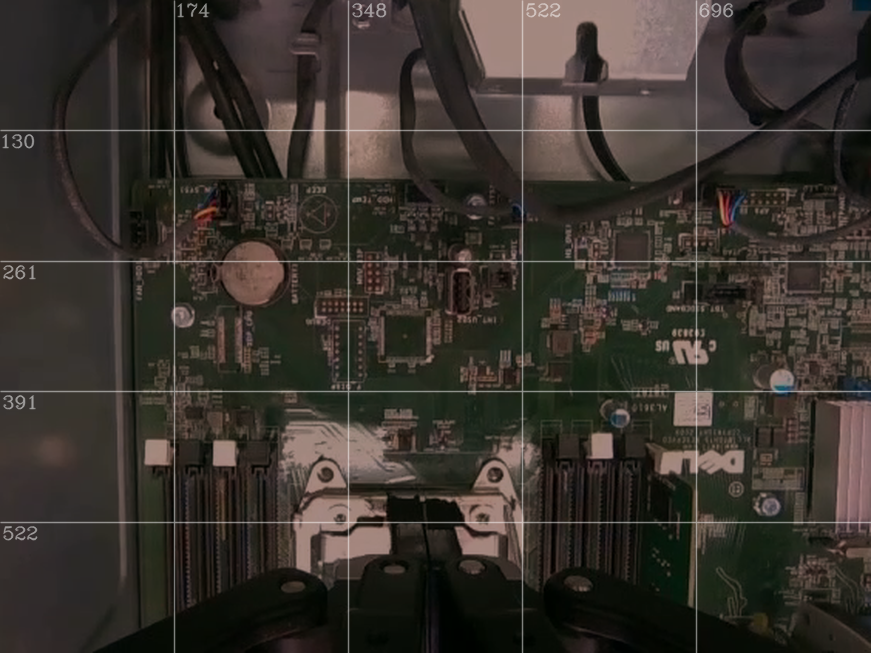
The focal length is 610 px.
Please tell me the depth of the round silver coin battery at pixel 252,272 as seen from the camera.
19.5 centimeters.
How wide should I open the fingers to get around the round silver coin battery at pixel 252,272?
2.2 centimeters.
